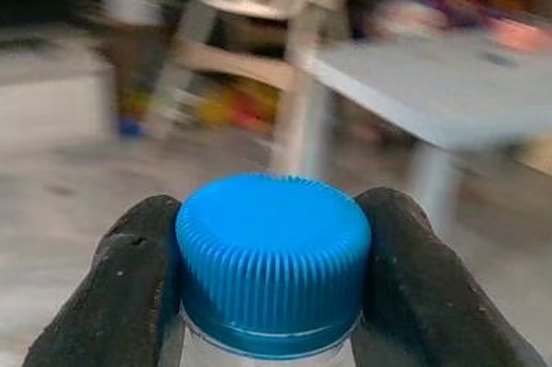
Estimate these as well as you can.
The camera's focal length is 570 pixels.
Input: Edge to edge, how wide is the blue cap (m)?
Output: 0.026 metres
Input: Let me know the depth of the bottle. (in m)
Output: 0.078 metres
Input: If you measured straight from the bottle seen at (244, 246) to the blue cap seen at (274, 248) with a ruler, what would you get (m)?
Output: 0.004 metres
